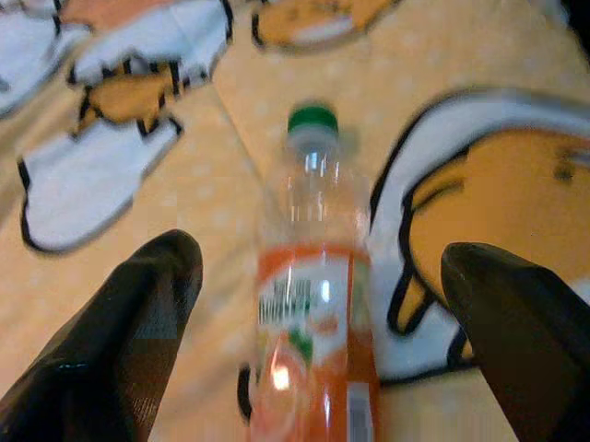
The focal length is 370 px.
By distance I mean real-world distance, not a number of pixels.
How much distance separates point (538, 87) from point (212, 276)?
0.213 m

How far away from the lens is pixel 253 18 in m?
0.282

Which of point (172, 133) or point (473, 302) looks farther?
point (172, 133)

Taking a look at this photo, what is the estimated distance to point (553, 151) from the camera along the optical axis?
0.642 ft

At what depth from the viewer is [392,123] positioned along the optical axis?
0.682 ft

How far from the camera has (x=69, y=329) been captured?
62 millimetres

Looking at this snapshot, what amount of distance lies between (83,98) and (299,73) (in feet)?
0.554

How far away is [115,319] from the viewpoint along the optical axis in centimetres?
6.3

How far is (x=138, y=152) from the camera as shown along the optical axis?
0.246m

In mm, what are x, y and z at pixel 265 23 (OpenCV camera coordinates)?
(-20, -144, 276)

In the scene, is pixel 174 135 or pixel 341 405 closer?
pixel 341 405

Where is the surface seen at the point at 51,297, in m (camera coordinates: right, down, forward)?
(-0.137, 0.045, 0.213)

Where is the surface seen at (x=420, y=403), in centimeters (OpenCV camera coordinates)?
(5.1, 7.5, 15.2)

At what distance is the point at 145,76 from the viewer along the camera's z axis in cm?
28.1

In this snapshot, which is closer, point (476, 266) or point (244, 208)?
point (476, 266)

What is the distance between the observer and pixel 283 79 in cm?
24.1

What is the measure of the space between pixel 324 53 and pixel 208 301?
171mm

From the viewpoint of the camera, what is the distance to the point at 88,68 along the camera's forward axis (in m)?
0.298

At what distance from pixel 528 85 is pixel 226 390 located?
0.765 ft

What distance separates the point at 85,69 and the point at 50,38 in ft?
0.247

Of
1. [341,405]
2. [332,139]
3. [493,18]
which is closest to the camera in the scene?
[341,405]

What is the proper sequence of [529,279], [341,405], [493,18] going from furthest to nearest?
[493,18] → [341,405] → [529,279]

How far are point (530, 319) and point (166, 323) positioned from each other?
0.233 feet
